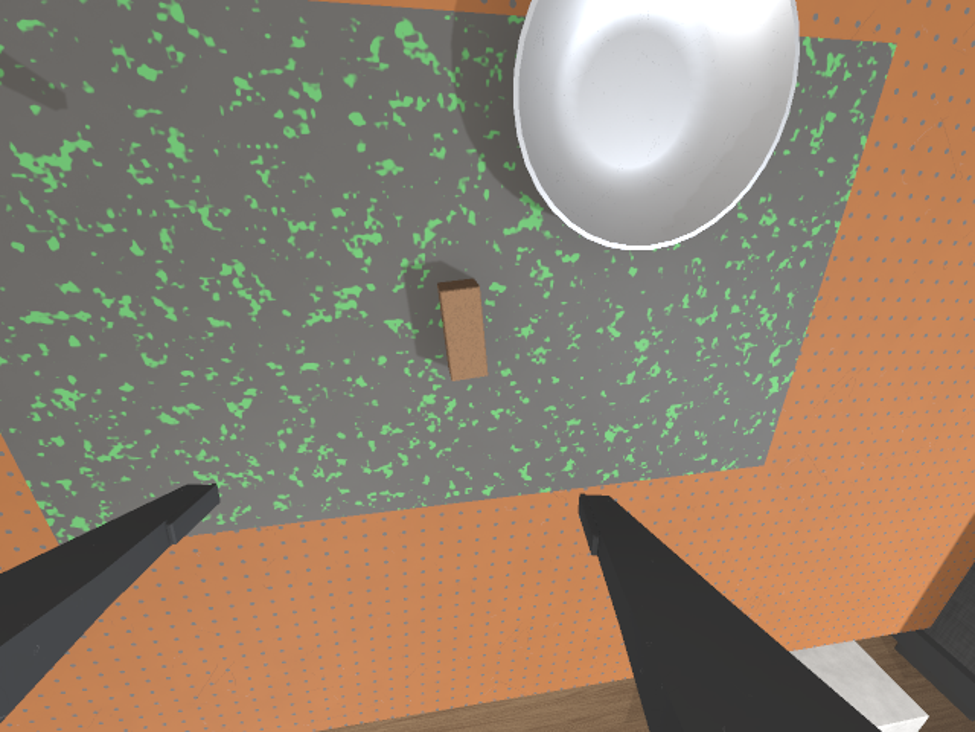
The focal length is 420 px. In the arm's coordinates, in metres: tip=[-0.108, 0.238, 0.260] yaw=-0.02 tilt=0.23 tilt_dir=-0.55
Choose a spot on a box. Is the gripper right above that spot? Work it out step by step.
Box: pixel (463, 328)
Going straight down, the gripper lands at: (401, 304)
Offset right in the image ≈ 0.041 m
Offset up in the image ≈ -0.011 m
Image right, in the arm's axes = (cos(yaw), sin(yaw)) = (cos(-0.02), sin(-0.02)) = (1.000, -0.020)
Image up, in the arm's axes = (-sin(yaw), cos(yaw)) = (0.020, 1.000)
Move = offset right × image right + offset up × image up = 0.041 × (1.000, -0.020) + (-0.011) × (0.020, 1.000) = (0.041, -0.012) m
Target = tip + move = (-0.108, 0.238) + (0.041, -0.012) = (-0.067, 0.226) m
Distance to move = √(0.041² + (-0.012)²) = 0.043 m
Lined up (within 0.02 m)? 0.043 ≥ 0.02, so no
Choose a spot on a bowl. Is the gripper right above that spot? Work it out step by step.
Bowl: pixel (651, 110)
Going straight down, the gripper lands at: (401, 304)
Offset right in the image ≈ 0.169 m
Offset up in the image ≈ 0.127 m
Image right, in the arm's axes = (cos(yaw), sin(yaw)) = (cos(-0.02), sin(-0.02)) = (1.000, -0.020)
Image up, in the arm's axes = (-sin(yaw), cos(yaw)) = (0.020, 1.000)
Move = offset right × image right + offset up × image up = 0.169 × (1.000, -0.020) + 0.127 × (0.020, 1.000) = (0.172, 0.124) m
Target = tip + move = (-0.108, 0.238) + (0.172, 0.124) = (0.064, 0.362) m
Distance to move = √(0.172² + 0.124²) = 0.212 m
Lined up (within 0.02 m)? 0.212 ≥ 0.02, so no
